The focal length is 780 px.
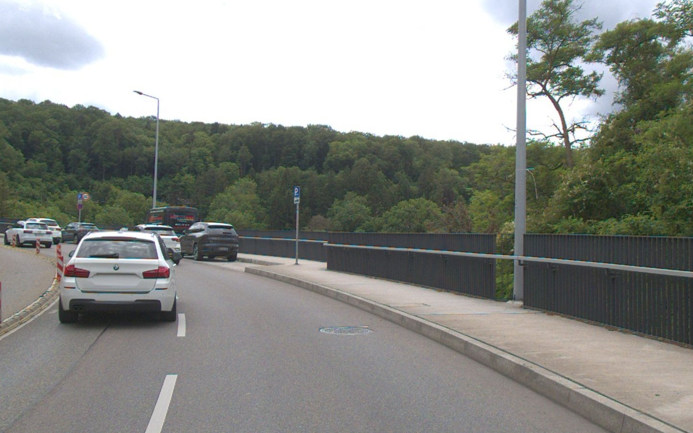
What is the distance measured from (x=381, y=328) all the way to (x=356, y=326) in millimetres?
461

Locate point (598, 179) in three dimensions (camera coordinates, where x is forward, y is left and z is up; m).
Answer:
(21.04, -6.78, 0.95)

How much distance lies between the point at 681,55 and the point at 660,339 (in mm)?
15112

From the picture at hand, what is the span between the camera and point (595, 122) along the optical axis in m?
24.0

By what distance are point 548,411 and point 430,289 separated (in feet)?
38.2

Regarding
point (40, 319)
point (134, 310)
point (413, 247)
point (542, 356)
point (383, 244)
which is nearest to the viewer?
point (542, 356)

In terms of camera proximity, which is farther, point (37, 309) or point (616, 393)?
point (37, 309)

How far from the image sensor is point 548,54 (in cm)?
2540

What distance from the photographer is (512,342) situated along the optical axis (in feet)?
31.9

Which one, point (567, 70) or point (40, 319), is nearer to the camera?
point (40, 319)

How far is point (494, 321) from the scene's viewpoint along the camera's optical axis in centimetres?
1180

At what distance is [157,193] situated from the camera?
184 ft

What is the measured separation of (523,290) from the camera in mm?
15101

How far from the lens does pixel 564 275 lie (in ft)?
43.0

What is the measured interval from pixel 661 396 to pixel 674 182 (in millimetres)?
9076

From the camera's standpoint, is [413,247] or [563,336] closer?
[563,336]

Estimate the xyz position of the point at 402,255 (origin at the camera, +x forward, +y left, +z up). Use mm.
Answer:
(21624, -1543, -1037)

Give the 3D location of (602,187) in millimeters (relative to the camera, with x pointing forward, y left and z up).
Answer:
(21406, -6989, 742)

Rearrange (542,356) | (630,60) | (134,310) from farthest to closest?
(630,60), (134,310), (542,356)

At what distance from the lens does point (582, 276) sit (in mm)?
12520

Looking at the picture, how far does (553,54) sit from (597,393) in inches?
810

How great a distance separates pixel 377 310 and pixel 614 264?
4.75 metres

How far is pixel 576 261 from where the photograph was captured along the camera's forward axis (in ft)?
40.5
